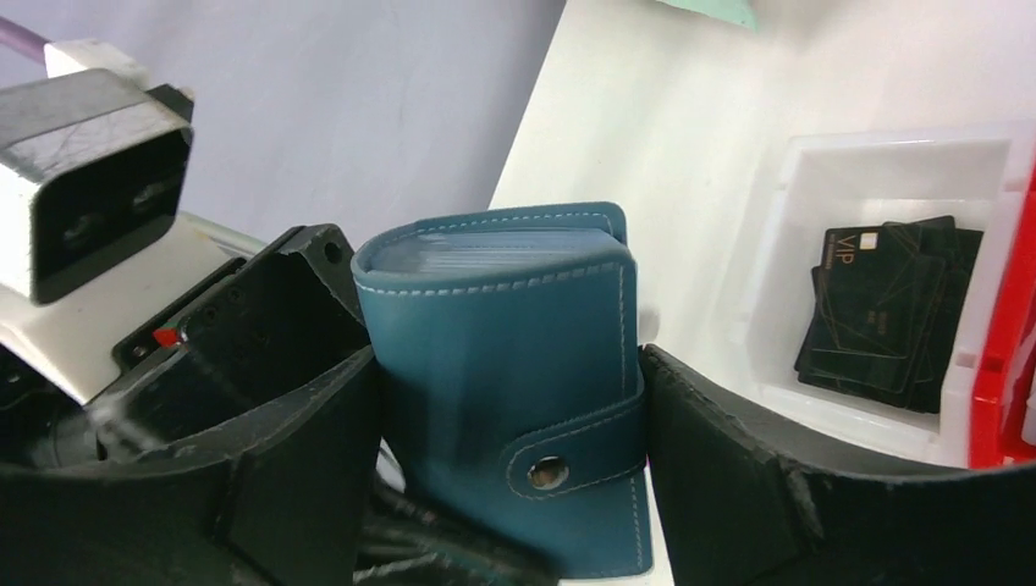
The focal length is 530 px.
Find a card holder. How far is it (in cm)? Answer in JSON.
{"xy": [505, 335], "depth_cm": 11.0}
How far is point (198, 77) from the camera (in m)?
0.508
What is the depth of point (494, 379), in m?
0.114
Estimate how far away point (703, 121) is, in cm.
49.2
